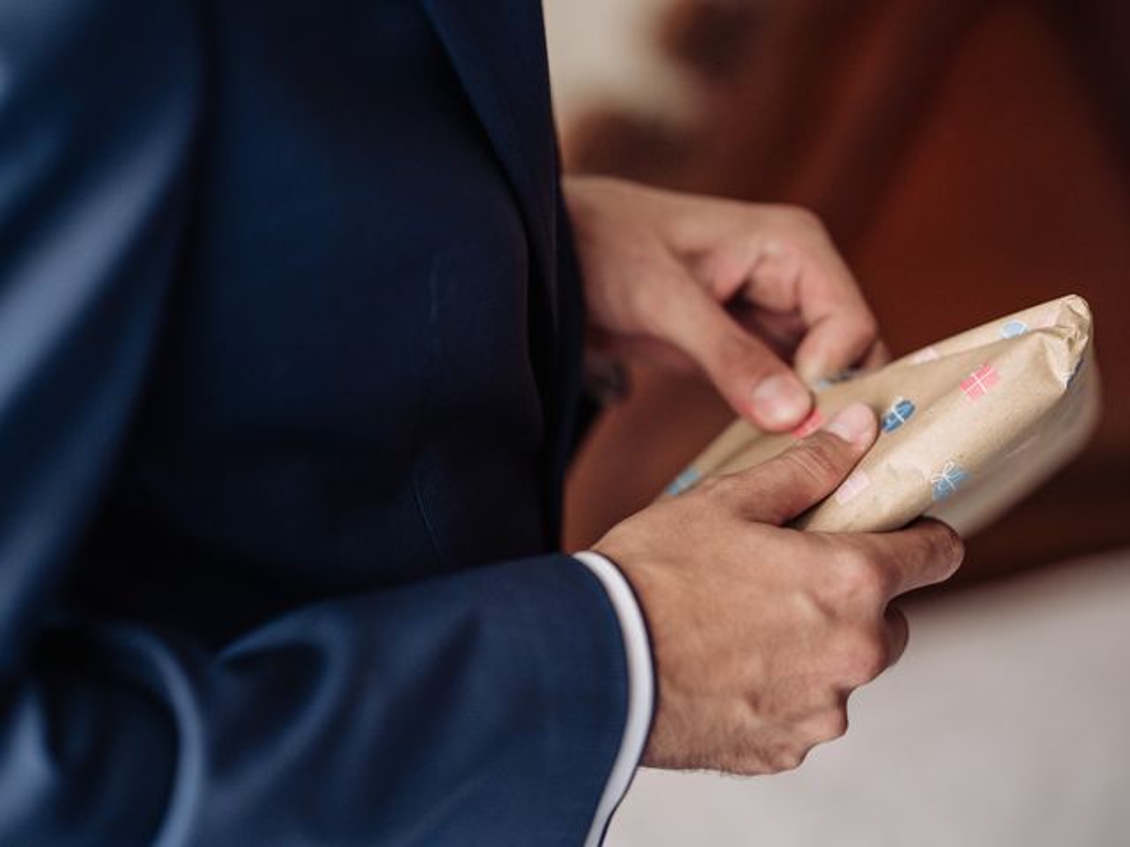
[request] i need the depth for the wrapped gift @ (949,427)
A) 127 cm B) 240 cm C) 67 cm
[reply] C) 67 cm
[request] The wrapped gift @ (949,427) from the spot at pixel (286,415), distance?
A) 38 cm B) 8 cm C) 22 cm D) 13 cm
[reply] C) 22 cm
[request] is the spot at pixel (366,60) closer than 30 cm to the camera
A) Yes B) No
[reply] B) No
